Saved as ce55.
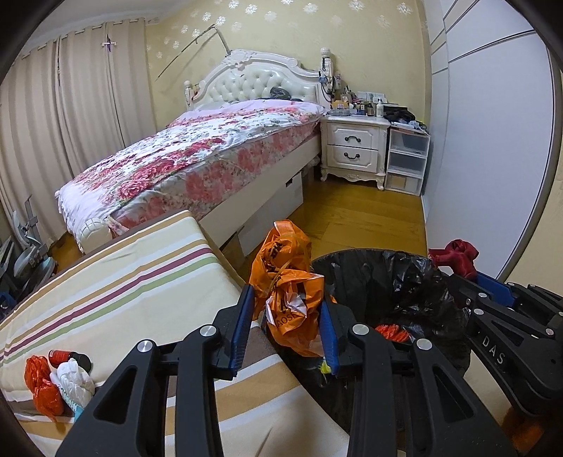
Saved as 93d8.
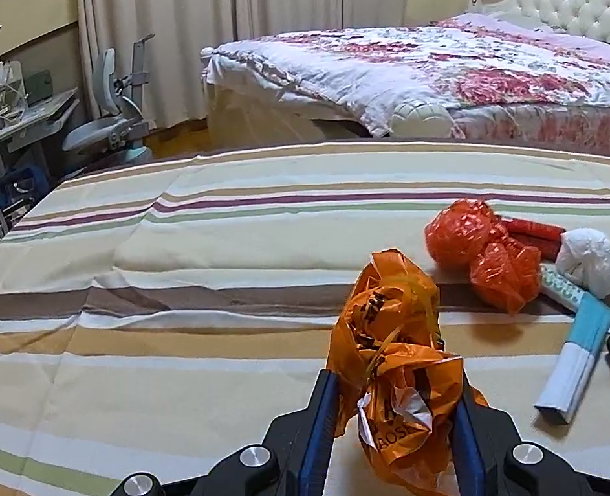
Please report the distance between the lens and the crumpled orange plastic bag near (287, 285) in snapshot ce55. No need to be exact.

4 in

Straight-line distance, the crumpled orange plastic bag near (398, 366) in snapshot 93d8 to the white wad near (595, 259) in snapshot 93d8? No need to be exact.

7 in

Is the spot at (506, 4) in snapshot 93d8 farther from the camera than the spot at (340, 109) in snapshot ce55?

Yes

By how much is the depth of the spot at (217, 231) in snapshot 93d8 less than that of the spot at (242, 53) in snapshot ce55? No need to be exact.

51 in

